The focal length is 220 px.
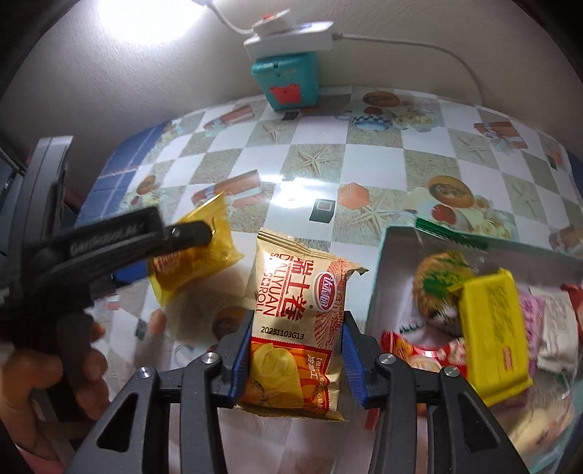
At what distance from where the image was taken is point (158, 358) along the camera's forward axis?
190mm

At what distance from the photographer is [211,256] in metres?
0.173

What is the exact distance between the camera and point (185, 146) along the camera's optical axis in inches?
12.46

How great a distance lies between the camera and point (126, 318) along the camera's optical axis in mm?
220

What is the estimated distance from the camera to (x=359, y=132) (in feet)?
0.763

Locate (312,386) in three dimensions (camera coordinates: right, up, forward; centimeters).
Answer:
(0.8, -5.7, 8.6)

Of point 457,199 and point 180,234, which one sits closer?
point 180,234

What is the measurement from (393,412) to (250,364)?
6.2 centimetres

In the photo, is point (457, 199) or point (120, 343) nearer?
point (457, 199)

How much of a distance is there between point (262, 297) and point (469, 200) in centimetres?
21.6

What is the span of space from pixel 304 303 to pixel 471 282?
108mm

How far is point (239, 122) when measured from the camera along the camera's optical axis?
0.300 metres

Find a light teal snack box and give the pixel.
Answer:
(379, 291)

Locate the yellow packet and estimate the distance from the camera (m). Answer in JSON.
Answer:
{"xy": [196, 255], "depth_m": 0.169}

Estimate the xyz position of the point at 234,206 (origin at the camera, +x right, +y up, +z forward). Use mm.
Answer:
(-66, 55, 233)

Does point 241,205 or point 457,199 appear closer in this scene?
point 457,199

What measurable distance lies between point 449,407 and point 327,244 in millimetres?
158

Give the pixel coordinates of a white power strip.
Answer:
(291, 37)

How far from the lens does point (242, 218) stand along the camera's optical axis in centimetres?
22.4

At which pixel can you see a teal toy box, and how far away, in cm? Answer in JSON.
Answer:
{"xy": [287, 80], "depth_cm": 22.5}

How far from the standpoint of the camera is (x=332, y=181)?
0.214 metres
